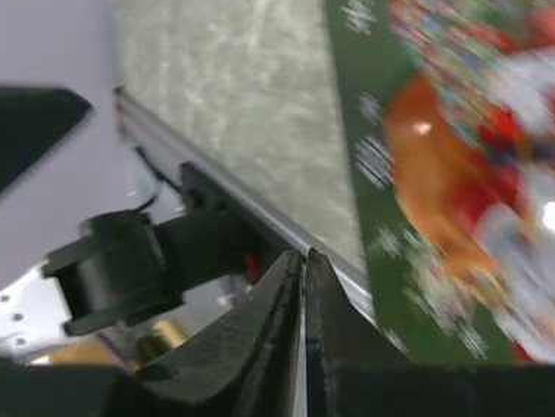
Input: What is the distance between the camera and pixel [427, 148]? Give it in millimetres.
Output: 189 mm
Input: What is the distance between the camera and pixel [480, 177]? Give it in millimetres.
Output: 174 mm
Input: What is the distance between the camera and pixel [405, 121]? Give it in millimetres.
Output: 194 mm
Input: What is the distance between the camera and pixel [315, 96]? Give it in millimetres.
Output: 362 mm
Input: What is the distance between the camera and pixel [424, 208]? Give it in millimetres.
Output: 196 mm
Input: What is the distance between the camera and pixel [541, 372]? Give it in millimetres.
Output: 33 mm
